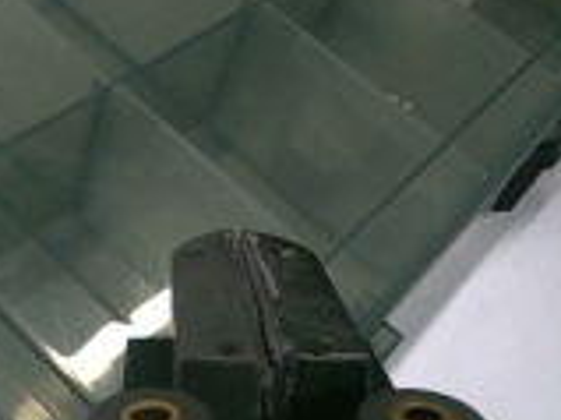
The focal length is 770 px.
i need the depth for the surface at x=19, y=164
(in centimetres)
About 13.9 cm from the camera.

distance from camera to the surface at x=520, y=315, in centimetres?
Looks like 20.9 cm.

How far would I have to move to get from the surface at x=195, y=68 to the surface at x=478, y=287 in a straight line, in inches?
I get 3.7 in.

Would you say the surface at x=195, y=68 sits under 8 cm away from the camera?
nope

